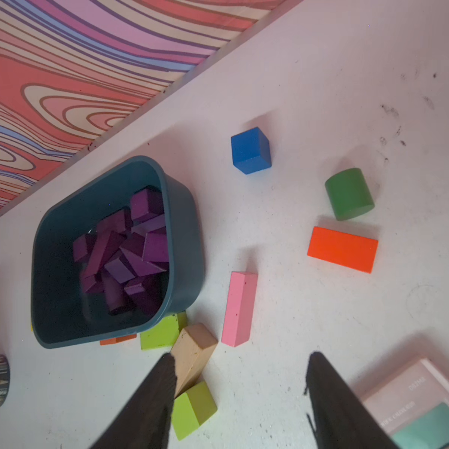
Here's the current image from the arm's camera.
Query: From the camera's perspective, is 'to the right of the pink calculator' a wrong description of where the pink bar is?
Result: yes
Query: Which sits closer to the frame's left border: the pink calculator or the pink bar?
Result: the pink bar
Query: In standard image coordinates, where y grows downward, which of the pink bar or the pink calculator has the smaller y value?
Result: the pink bar
